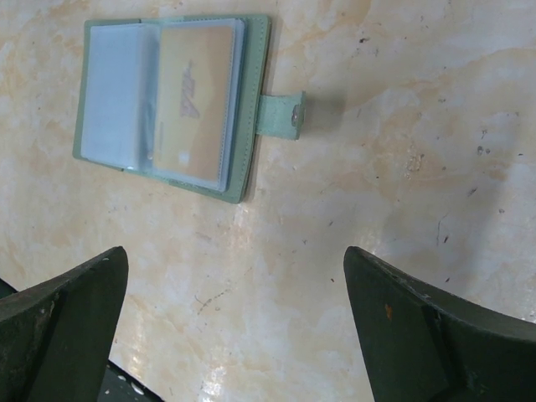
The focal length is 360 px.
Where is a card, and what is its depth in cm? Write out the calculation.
Pixel: (197, 46)
Endpoints: (187, 175), (198, 26)
Size in pixels = sqrt((198 - 187)^2 + (175 - 26)^2) = 149 px
Real size: about 8.7 cm
Distance from the camera = focal length * real size / size in pixels = 360 * 8.7 / 149 = 21.0 cm
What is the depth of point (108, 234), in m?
0.287
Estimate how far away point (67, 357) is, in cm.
9.5
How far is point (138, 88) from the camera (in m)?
0.237
